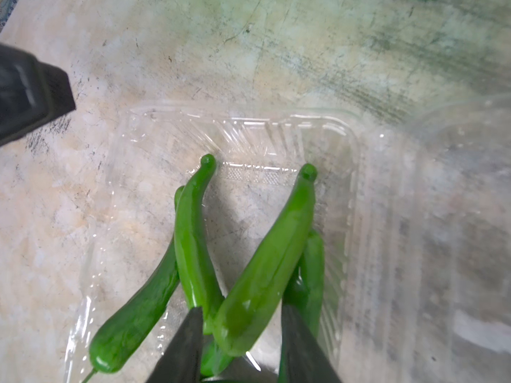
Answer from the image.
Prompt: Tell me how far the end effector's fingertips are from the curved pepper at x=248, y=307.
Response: 0.008 m

